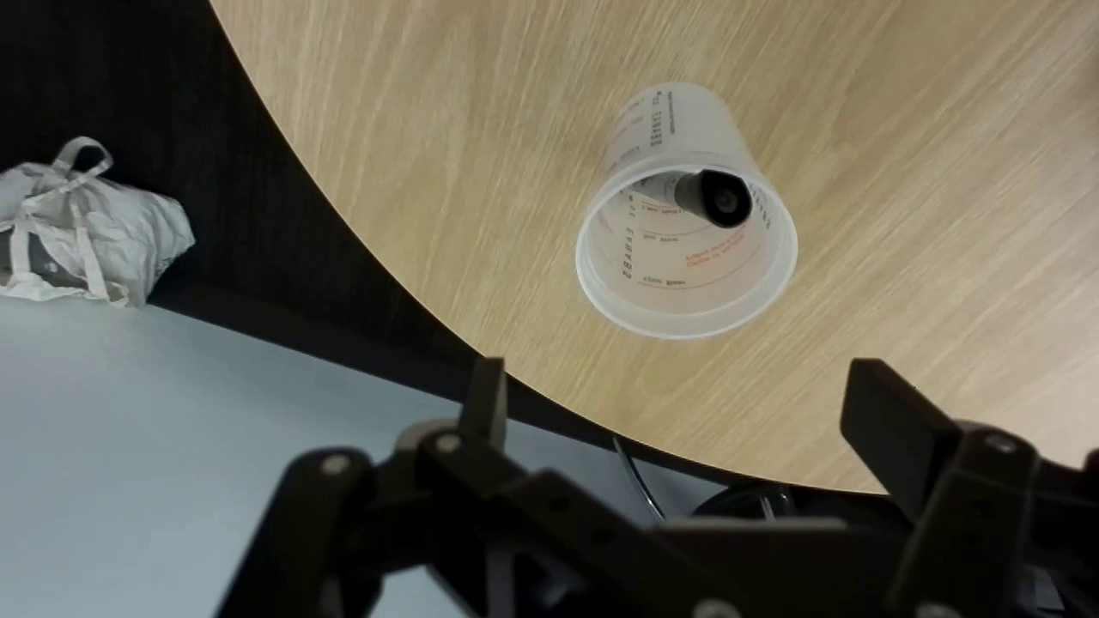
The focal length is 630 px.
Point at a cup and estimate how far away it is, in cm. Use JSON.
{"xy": [681, 275], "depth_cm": 32.3}
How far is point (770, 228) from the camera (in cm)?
27.4
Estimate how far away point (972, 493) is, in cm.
9.4
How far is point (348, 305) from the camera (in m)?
1.508
